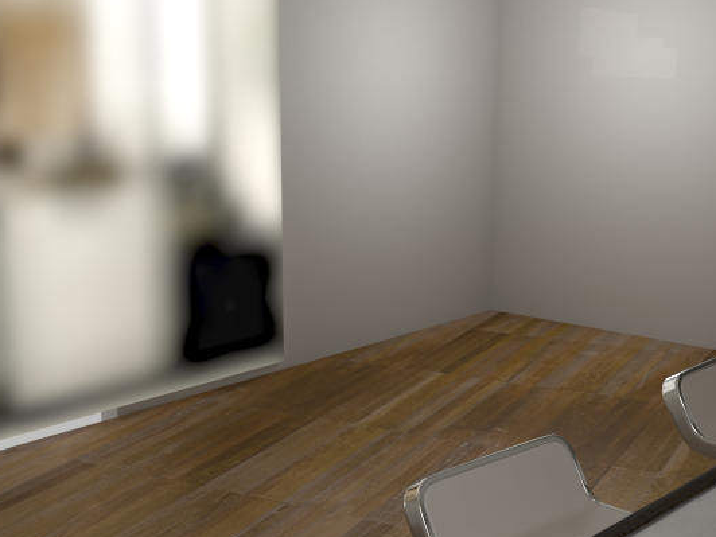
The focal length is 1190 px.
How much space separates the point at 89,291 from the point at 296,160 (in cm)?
129

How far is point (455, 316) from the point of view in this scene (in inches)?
263

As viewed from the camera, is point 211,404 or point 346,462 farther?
point 211,404

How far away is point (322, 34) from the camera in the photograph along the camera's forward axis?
559 centimetres

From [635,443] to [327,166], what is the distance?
1998mm

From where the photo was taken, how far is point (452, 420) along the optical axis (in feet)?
16.1

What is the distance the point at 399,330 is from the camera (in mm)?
6304

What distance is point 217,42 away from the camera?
16.7ft

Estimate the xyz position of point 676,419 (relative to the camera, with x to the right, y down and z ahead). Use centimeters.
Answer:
(65, 31, 249)

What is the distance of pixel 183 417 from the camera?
493cm

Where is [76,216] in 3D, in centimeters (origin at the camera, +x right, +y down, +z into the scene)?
(-111, -21, 464)

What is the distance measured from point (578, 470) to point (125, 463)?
261 cm

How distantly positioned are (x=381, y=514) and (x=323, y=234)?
2.10 meters

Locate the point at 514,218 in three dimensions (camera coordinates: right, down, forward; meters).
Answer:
(0.87, -0.27, 6.73)

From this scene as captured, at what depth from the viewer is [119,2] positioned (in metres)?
4.68

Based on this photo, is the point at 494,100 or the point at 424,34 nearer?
the point at 424,34

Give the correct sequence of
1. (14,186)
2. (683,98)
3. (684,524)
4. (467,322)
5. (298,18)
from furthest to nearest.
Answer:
(467,322) → (683,98) → (298,18) → (14,186) → (684,524)

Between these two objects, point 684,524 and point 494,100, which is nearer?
point 684,524

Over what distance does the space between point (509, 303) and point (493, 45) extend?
1.43 metres

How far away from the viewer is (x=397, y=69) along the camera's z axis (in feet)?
19.8

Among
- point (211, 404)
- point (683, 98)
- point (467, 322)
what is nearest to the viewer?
point (211, 404)

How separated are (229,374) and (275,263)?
56 cm

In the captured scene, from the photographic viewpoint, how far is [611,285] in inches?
251
